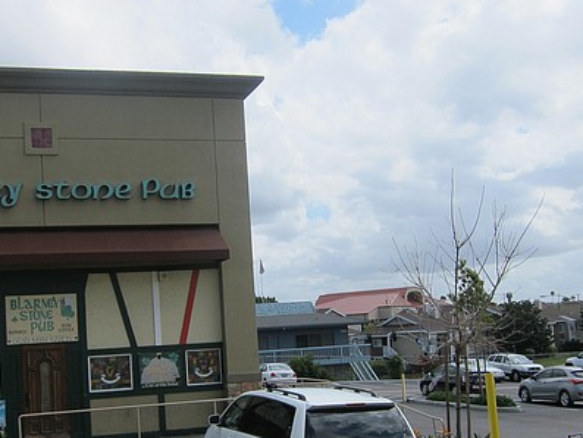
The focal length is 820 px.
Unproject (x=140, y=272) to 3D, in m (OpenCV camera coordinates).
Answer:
(-3.22, 1.14, 17.22)

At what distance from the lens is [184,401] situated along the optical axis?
653 inches

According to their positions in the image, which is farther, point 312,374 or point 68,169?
point 312,374

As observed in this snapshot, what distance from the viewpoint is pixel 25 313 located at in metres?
16.4

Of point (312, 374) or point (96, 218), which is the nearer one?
point (96, 218)

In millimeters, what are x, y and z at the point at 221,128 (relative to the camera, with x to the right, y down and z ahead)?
(-1561, -1981, 18109)

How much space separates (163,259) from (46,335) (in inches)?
113

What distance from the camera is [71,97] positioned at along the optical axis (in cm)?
1717

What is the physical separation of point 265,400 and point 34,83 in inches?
374

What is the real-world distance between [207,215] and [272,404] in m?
7.93

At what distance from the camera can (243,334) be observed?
17416mm

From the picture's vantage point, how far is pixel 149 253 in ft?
54.0

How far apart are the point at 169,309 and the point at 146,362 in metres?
1.24

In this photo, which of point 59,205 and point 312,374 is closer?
point 59,205

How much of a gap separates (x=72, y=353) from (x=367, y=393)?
8.29m

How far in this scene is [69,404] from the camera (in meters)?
16.4

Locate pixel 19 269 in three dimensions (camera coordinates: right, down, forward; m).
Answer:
(-5.51, 1.02, 16.31)

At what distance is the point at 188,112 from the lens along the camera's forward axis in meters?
17.9

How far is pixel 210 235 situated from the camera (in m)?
17.4

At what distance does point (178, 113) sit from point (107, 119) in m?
1.53

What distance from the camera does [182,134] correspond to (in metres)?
17.8
